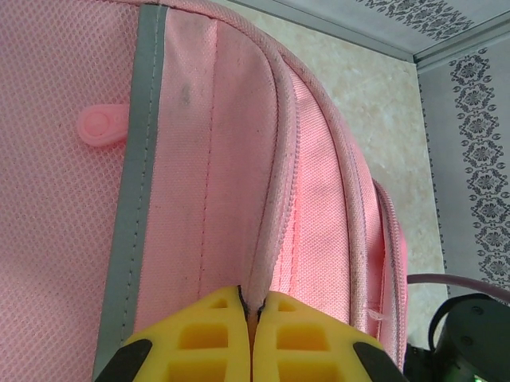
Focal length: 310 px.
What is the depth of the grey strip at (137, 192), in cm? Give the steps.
True size ≈ 1.0 cm
Edges: (119, 191), (149, 194)
Size in the image = √((149 - 119)² + (194 - 191)²) = 30 px
Depth = focal length · true size / size in the image = 310 · 1.0 / 30 = 10.3 cm
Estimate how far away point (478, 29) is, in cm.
62.0
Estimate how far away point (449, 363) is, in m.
0.22
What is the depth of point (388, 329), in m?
0.13
